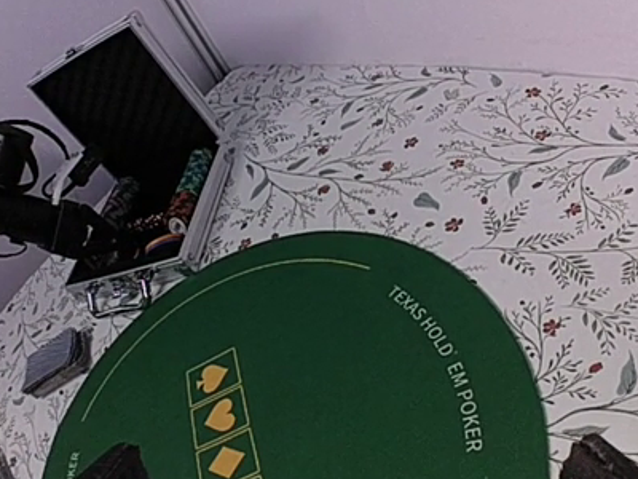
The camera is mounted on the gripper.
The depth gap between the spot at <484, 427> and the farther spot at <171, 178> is 41.1 centimetres.
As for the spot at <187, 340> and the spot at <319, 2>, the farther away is the spot at <319, 2>.
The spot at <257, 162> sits 69.7 centimetres from the camera.
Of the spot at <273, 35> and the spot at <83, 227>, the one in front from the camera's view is the spot at <83, 227>.
